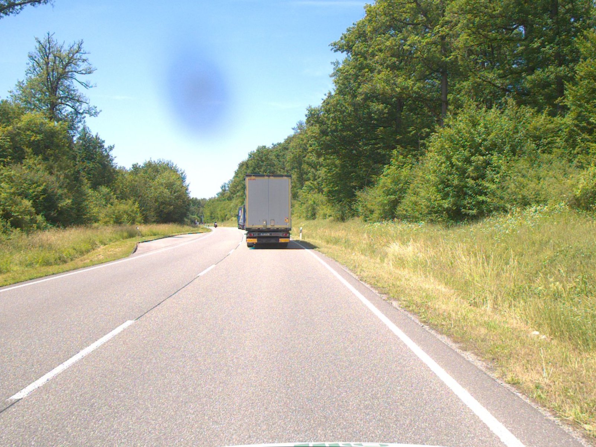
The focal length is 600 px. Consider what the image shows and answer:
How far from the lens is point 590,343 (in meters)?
7.82

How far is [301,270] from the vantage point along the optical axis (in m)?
18.6

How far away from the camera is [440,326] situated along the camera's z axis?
874cm

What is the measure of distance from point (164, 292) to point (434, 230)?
57.6 ft

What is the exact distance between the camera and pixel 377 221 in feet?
144

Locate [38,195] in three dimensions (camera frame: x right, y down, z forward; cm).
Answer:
(-1922, -199, 4495)

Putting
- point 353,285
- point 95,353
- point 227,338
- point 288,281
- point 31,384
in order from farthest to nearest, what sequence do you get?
point 288,281 → point 353,285 → point 227,338 → point 95,353 → point 31,384

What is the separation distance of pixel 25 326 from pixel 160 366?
11.3ft

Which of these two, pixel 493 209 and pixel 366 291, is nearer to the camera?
pixel 366 291

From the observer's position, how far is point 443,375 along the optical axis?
596 centimetres

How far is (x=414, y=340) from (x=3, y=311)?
6957mm

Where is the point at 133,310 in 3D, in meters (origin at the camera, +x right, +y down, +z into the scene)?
(-2.82, 1.42, 10.34)

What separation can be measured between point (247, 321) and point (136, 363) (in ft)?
9.16

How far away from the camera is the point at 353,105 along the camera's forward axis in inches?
2607

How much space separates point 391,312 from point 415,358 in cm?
344

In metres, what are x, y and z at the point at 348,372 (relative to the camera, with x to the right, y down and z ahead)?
(0.51, 1.45, 6.12)

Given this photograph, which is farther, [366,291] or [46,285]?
[46,285]

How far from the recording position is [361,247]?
29293 millimetres

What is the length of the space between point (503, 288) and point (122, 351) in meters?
8.38

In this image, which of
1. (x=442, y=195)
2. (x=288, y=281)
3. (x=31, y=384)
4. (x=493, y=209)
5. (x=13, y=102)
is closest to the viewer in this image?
(x=31, y=384)

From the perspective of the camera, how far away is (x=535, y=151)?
27262 mm

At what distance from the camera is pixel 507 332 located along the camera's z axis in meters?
8.42
